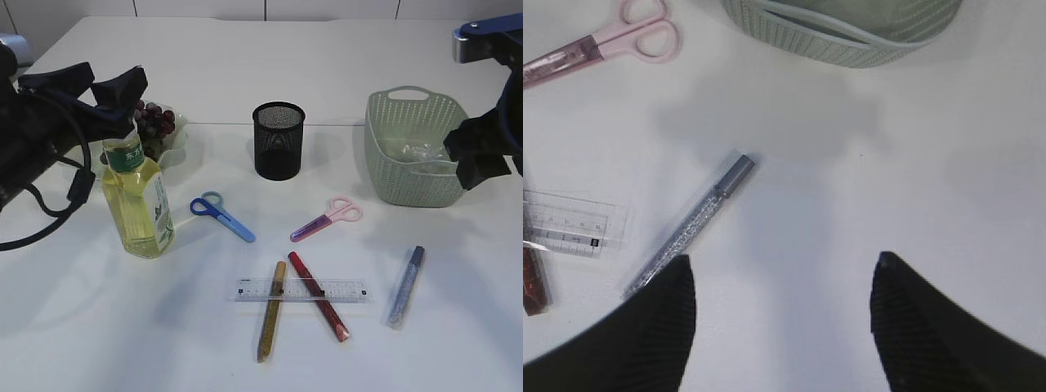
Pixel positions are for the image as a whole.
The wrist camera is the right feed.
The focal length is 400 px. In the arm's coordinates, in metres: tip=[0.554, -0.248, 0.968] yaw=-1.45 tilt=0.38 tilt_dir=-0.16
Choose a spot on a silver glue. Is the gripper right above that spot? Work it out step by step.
Silver glue: at (695, 225)
Where the gripper would land: (751, 200)
Offset right in the image ≈ -0.040 m
Offset up in the image ≈ -0.015 m
Image right, in the arm's axes = (cos(yaw), sin(yaw)) = (cos(-1.45), sin(-1.45)) = (0.121, -0.993)
Image up, in the arm's axes = (-sin(yaw), cos(yaw)) = (0.993, 0.121)
Move = offset right × image right + offset up × image up = -0.040 × (0.121, -0.993) + (-0.015) × (0.993, 0.121) = (-0.020, 0.038) m
Target = tip + move = (0.554, -0.248) + (-0.020, 0.038) = (0.534, -0.210) m
Distance to move = √((-0.020)² + 0.038²) = 0.043 m
Lined up (within 0.02 m)? 0.043 ≥ 0.02, so no
